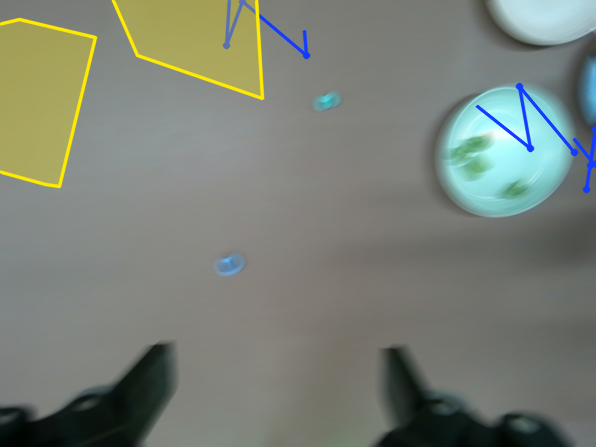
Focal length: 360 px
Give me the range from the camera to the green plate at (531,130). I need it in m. 0.568m
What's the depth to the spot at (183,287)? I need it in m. 0.625m
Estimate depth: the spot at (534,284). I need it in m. 0.621m
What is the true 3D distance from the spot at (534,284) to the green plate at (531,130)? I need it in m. 0.261m
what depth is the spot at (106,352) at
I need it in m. 0.648m
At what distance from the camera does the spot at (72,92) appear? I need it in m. 0.568m
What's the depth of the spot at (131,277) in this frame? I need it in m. 0.622m
